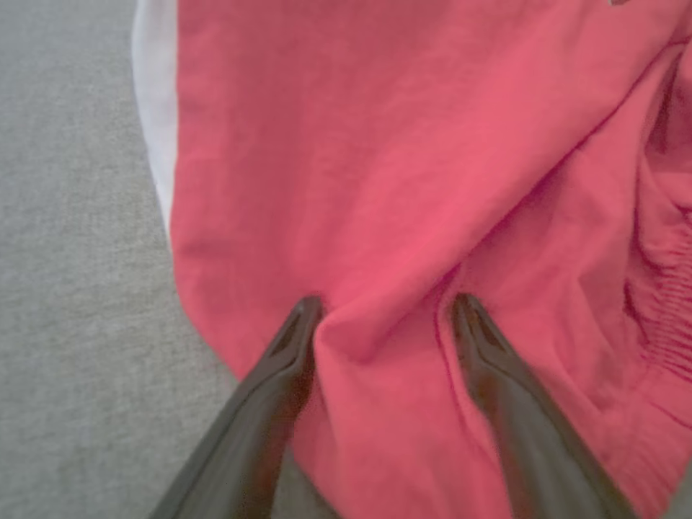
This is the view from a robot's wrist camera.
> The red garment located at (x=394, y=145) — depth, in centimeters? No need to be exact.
Estimated at 12 centimeters.
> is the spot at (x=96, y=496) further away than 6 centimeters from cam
Yes.
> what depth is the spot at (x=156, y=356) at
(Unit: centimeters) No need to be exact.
Maybe 9 centimeters.
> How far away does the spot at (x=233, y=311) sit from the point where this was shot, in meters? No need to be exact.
The spot at (x=233, y=311) sits about 0.10 meters away.
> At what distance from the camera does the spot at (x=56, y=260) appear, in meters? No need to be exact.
Close to 0.11 meters.
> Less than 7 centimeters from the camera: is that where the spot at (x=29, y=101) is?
No.
